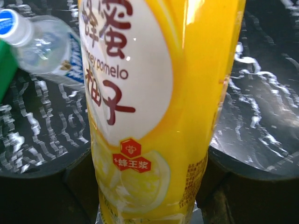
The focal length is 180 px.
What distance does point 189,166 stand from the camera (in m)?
0.08

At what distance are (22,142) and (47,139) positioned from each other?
6.1cm

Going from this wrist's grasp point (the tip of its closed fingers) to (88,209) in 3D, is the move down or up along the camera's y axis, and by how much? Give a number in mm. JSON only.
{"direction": "down", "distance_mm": 34}

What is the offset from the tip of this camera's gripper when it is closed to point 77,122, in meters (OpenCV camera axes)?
(-0.145, -0.002, 0.217)

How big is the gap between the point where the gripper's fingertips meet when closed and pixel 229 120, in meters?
0.22

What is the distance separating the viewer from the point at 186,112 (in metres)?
0.07

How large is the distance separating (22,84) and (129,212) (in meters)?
0.43

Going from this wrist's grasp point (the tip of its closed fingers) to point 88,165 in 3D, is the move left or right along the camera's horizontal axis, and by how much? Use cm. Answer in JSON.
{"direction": "left", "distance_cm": 3.1}

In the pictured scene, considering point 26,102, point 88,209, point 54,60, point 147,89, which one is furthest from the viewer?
point 26,102

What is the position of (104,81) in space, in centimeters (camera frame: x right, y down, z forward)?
(-1.6, -1.1, 6.3)

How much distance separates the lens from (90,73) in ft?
0.22

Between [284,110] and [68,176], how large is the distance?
0.35 m

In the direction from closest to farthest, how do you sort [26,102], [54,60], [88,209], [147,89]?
[147,89], [88,209], [54,60], [26,102]

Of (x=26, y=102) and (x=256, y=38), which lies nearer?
(x=256, y=38)

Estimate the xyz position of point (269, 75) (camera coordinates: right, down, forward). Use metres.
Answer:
(0.205, -0.066, 0.311)

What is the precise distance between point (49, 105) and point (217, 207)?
15.38 inches

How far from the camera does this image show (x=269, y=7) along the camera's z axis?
0.32 m

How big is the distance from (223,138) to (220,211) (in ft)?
0.83

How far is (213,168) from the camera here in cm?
8.9

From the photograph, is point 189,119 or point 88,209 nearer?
point 189,119

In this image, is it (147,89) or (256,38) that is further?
(256,38)

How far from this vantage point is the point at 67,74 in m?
0.24

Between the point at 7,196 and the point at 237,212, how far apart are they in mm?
73

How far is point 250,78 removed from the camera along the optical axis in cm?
31.6

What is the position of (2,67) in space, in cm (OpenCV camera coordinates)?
(-30.1, -9.4, 36.7)

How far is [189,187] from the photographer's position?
0.08 m

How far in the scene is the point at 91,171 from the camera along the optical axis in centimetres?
10.3
